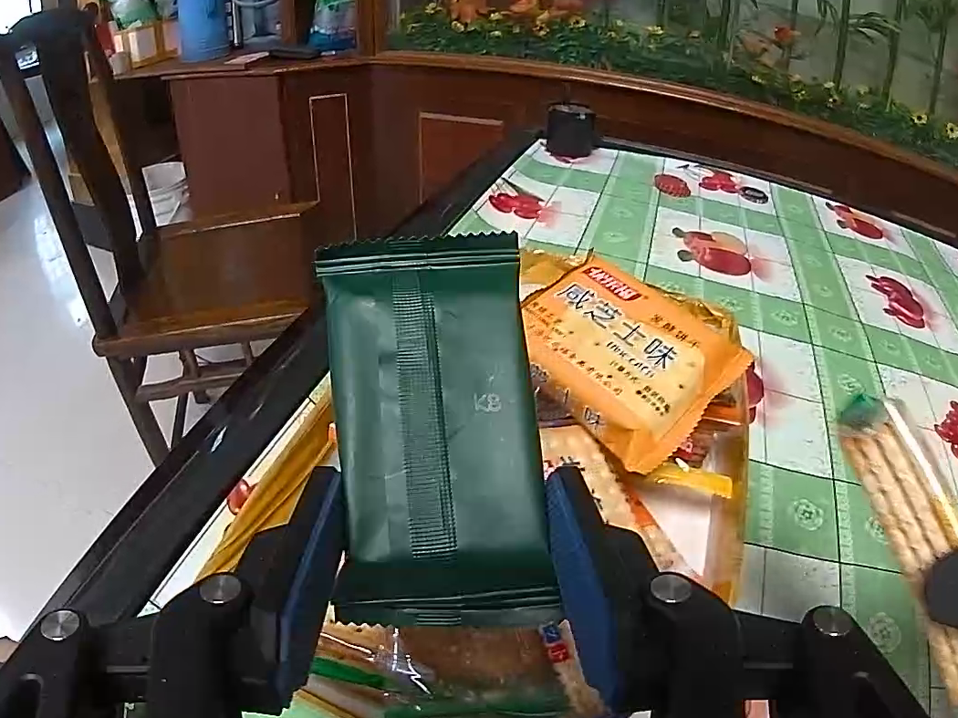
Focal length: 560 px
[request] Judging by the image, how wide do you think the dark green packet is?
[reply] Probably around 4 cm.
[request] What is the Euclidean distance between the orange soda-cracker pack near (x=631, y=364) and the dark green packet near (x=428, y=351)?
[reply] About 12 cm, straight-line.
[request] quick check: the dark green packet or the orange soda-cracker pack near (x=631, y=364) closer to cam?
[reply] The dark green packet is closest.
